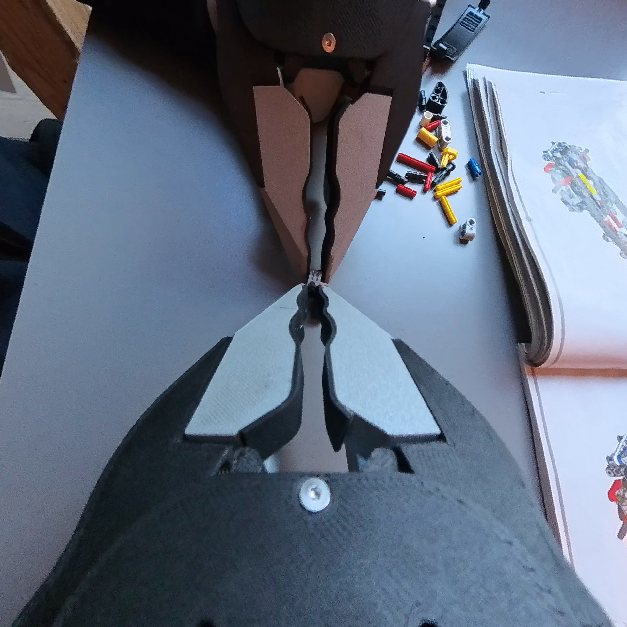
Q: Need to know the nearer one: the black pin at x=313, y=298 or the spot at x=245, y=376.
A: The spot at x=245, y=376, I think.
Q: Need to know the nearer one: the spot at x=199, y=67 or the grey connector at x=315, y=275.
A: The grey connector at x=315, y=275, I think.
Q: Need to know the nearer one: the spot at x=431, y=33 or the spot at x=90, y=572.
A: The spot at x=90, y=572, I think.
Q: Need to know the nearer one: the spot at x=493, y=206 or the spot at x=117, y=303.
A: The spot at x=117, y=303, I think.
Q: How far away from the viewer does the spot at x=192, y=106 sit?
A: The spot at x=192, y=106 sits about 207 mm away.
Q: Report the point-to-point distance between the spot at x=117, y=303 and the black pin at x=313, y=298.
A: The distance is about 132 mm.
